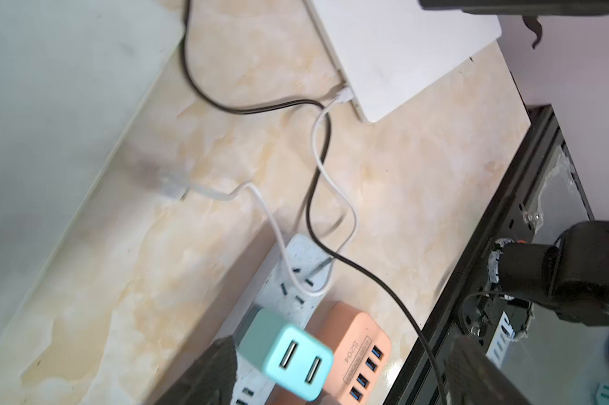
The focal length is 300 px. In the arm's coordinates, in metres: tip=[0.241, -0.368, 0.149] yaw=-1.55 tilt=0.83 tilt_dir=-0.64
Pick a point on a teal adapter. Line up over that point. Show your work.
Teal adapter: at (285, 360)
Going straight down, the gripper lands at: (224, 293)
Error right in the picture ≈ 0.015 m
Error up in the picture ≈ -0.022 m
Picture right, in the arm's axes = (cos(yaw), sin(yaw)) = (cos(-1.55), sin(-1.55)) = (0.021, -1.000)
Picture up, in the arm's axes = (-sin(yaw), cos(yaw)) = (1.000, 0.021)
Move = error right · picture right + error up · picture up = 0.015 · (0.021, -1.000) + (-0.022) · (1.000, 0.021) = (-0.022, -0.015) m
Goal = tip + move = (0.241, -0.368) + (-0.022, -0.015) = (0.219, -0.383) m
Length of the move = √((-0.022)² + (-0.015)²) = 0.027 m
Lined up to begin with (within 0.02 m)? 0.027 ≥ 0.02, so no
